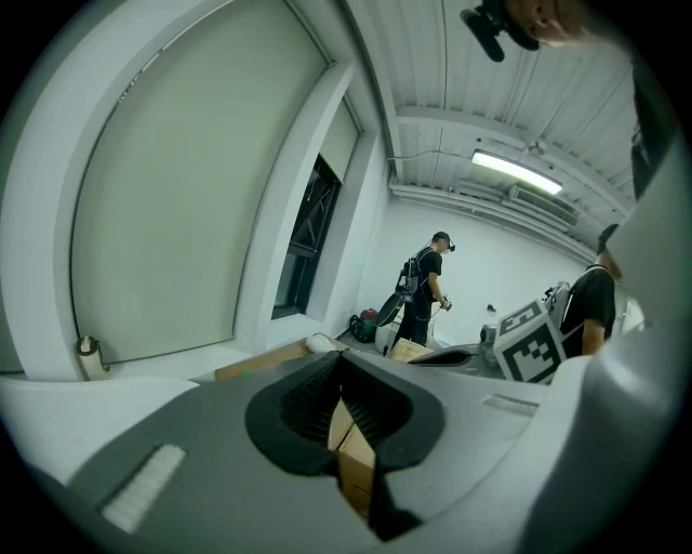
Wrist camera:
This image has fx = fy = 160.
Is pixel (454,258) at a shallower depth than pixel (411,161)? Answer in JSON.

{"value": false}

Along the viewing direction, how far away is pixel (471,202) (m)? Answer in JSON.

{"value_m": 2.05}

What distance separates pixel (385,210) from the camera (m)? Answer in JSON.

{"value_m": 2.69}

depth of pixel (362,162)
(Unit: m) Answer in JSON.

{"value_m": 1.51}

